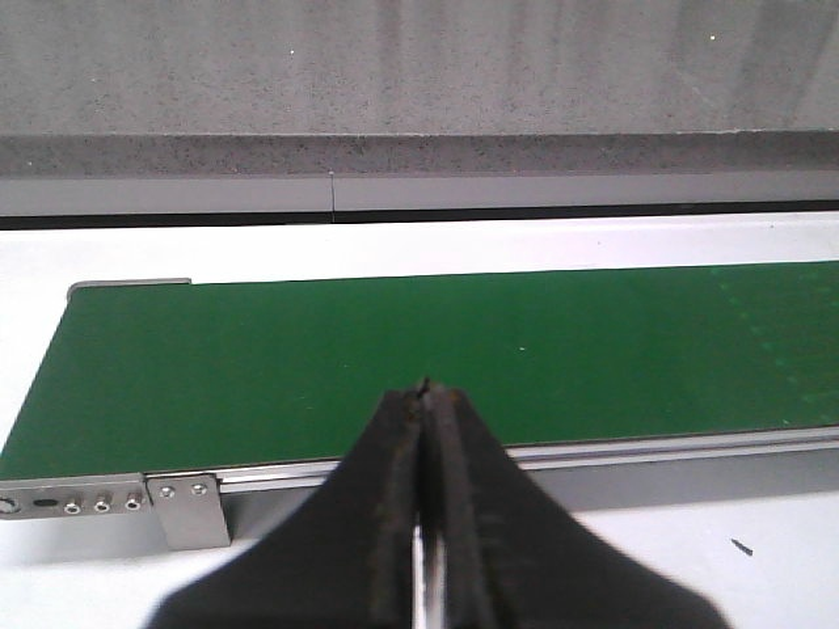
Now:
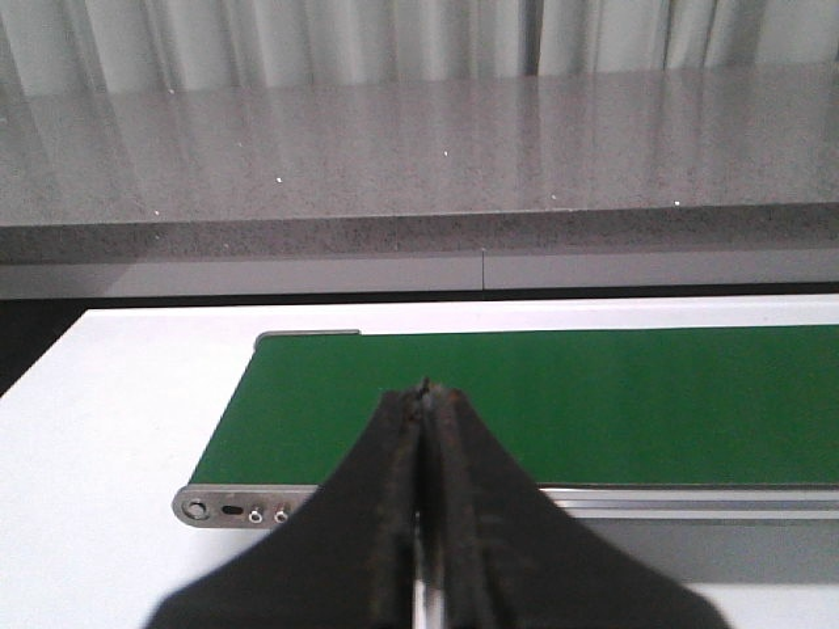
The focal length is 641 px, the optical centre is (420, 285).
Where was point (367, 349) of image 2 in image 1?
[205, 302]
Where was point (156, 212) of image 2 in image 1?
out of view
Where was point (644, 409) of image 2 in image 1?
[477, 365]
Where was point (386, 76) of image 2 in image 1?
out of view
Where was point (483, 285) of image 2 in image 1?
[331, 207]
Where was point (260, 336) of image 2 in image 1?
[72, 286]
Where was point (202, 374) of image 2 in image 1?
[13, 317]
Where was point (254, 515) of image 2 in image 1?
[71, 507]
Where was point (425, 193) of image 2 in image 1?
[267, 106]
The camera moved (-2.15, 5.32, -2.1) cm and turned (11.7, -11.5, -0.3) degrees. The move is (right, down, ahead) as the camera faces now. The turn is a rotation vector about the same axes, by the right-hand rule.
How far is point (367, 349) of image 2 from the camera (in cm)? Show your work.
Match in image 1: (205, 302)
Lens distortion: small
With the camera's turn undone = (205, 302) rotated by (-11.7, 11.5, 0.3) degrees = (337, 431)
Disparity in y = 431 - 349 = 82 px
Pixels from centre = 431 - 285 = 146 px
Depth = (focal length * move down - pixels from centre * move ahead) / disparity = (641 * 5.32 - 146 * (-2.1)) / 82 = (3410.12 - (-306.6)) / 82 = 3716.72 / 82 = 45.3 cm
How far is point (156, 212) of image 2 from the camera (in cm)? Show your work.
Match in image 1: out of view, so can't triangulate
Depth ≈ 64.1 cm
